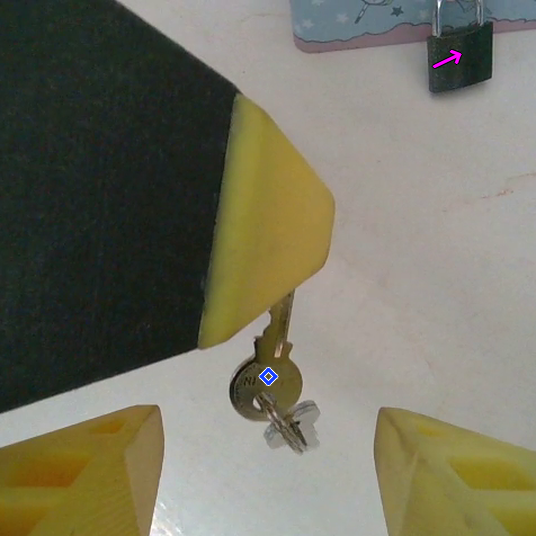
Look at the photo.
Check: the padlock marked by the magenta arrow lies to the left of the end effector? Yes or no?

no

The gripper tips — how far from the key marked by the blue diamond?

Around 1 cm to the key marked by the blue diamond.

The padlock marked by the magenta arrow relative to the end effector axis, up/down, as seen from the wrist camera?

Around 7 cm up, I think.

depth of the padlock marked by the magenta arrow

Roughly 23 cm.

